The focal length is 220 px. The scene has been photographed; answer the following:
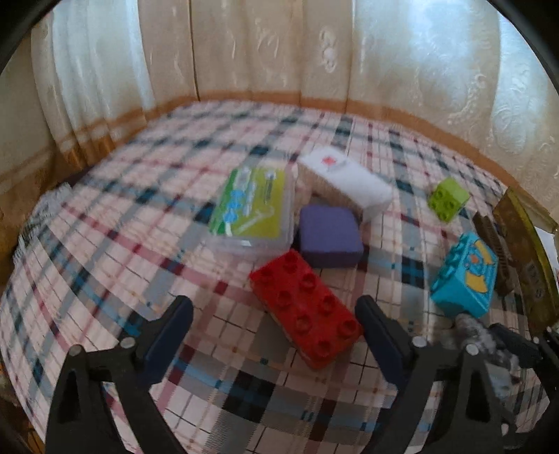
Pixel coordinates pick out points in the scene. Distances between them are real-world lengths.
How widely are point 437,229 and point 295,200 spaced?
0.140m

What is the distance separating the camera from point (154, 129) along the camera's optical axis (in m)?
0.313

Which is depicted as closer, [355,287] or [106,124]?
[355,287]

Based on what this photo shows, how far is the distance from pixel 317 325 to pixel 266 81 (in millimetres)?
406

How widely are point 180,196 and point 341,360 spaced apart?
0.185 m

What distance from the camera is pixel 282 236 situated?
0.125 meters

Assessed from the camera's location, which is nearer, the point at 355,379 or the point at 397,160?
the point at 355,379

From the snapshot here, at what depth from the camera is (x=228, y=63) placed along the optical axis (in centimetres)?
29.8

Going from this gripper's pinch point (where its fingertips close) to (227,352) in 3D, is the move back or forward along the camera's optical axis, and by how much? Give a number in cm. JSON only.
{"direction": "back", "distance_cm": 2.6}

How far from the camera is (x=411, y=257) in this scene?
14.1 centimetres

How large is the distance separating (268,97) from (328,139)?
0.602 feet

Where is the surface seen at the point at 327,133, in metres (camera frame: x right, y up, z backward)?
(0.076, 0.147, -0.266)

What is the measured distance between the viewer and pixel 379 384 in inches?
3.49

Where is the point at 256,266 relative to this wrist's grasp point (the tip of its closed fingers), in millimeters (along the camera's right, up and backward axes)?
(-11, 17, -8)

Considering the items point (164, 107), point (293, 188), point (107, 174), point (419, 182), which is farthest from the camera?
point (164, 107)

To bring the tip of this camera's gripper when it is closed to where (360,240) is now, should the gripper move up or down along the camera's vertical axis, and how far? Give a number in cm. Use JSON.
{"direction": "up", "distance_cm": 3.4}

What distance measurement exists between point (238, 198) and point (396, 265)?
12.3 centimetres

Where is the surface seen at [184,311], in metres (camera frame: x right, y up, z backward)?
(-0.044, -0.036, -0.095)

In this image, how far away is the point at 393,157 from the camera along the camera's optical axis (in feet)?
0.771

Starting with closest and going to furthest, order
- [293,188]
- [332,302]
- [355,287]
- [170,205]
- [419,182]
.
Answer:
[332,302]
[355,287]
[293,188]
[170,205]
[419,182]

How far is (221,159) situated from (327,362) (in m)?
0.218

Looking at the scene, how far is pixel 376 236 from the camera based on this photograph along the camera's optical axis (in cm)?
15.3

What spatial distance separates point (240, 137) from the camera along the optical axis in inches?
10.11

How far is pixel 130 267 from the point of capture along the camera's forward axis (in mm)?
137

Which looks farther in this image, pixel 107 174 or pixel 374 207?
pixel 107 174

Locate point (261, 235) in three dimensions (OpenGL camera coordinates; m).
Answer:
(-0.007, 0.002, -0.123)

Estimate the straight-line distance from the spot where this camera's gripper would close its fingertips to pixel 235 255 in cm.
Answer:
3.7
